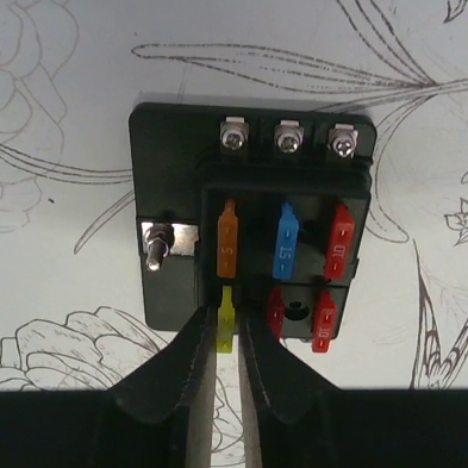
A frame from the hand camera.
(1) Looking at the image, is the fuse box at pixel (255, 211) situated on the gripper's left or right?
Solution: Right.
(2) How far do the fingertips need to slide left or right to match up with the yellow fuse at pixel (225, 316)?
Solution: 0.4cm right.
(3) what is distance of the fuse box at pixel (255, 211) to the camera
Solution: 13.0cm.
